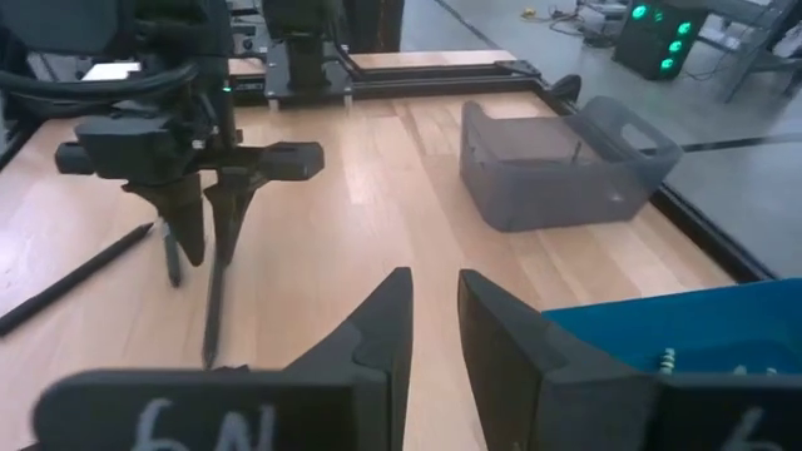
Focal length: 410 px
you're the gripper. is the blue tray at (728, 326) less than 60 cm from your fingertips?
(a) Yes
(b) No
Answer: a
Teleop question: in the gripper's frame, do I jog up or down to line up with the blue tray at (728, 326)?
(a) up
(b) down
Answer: b
